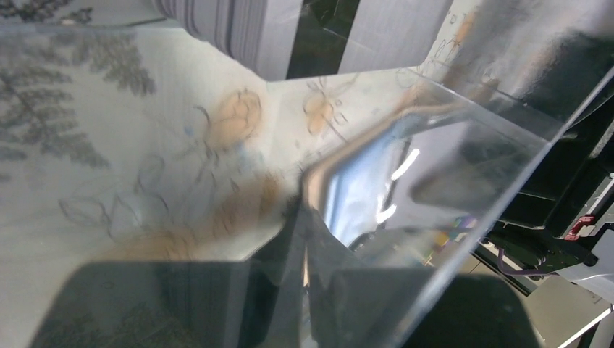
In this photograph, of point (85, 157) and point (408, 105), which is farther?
point (408, 105)

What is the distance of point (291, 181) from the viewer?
12.7 centimetres

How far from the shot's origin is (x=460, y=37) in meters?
0.16

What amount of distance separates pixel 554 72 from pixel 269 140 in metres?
0.16

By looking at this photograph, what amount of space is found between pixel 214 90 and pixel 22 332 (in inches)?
3.08

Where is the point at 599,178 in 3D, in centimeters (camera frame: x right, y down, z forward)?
(14.9, 0.1, 15.7)

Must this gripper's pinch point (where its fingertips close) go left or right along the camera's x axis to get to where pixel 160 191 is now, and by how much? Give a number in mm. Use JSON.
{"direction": "left", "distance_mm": 37}

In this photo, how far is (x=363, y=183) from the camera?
0.16 m

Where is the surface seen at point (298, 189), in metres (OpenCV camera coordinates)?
(-0.004, 0.005, 0.137)

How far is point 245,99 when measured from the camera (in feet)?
0.28

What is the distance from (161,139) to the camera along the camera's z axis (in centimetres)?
7.4

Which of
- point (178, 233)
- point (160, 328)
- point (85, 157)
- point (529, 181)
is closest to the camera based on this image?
point (160, 328)

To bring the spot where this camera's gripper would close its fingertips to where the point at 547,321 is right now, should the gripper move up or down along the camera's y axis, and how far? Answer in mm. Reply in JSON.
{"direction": "down", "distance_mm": 418}

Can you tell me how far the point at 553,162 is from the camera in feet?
0.57

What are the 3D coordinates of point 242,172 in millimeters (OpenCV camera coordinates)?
(-22, -1, 102)

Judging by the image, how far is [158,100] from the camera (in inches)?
2.65

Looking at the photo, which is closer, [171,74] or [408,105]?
[171,74]

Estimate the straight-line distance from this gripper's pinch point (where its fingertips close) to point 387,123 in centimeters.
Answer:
6.3

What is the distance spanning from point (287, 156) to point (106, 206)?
0.06 meters

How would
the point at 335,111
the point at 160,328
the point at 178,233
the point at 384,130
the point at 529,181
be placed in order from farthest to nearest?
the point at 529,181, the point at 384,130, the point at 335,111, the point at 178,233, the point at 160,328

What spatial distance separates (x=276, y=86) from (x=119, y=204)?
5.1cm

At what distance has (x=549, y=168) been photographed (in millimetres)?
176

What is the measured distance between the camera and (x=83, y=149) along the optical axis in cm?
6.2

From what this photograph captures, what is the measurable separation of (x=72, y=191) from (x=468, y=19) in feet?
0.59

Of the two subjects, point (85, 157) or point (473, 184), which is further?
point (473, 184)

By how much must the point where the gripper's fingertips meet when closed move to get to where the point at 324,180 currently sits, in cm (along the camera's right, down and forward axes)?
(1.0, -1.7, -0.6)

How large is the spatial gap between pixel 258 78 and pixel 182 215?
47 mm
